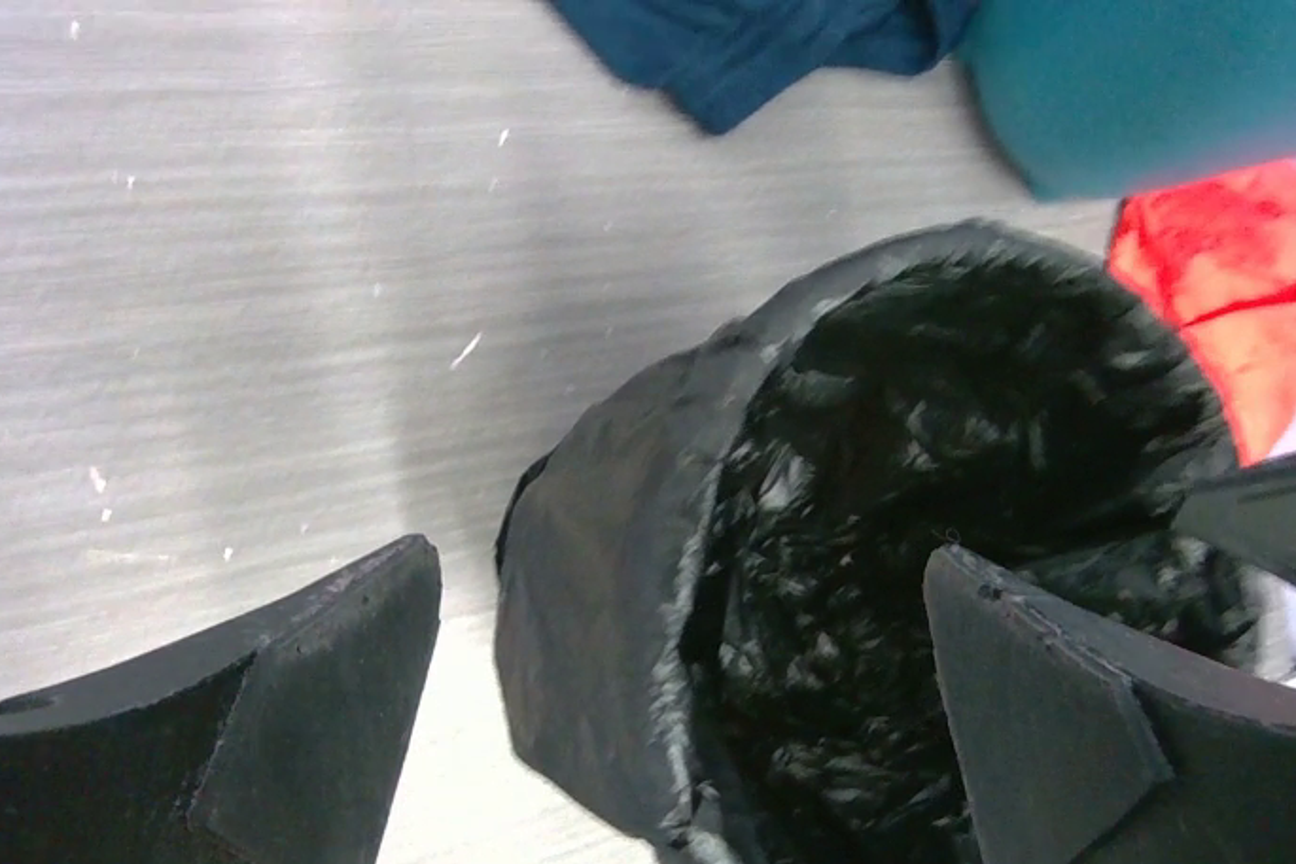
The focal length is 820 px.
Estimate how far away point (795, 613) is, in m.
0.435
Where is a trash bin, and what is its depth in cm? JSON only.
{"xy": [1143, 95], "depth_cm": 46.7}
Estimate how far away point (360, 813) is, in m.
0.113
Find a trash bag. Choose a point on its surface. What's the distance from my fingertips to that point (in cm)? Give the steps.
Where the fingertips would meet: pixel (680, 557), depth ≈ 14.9 cm
Trash bag: pixel (952, 397), depth ≈ 37.9 cm
Ahead = object depth - fingertip depth = 37.9 - 14.9 = 23.0 cm
Right of the fingertips ≈ 12.2 cm
Down from the fingertips ≈ -4.6 cm
Distance = √(ahead² + right² + down²) = √(23.0² + 12.2² + (-4.6)²) = 26.4 cm
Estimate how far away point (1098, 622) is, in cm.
10.3
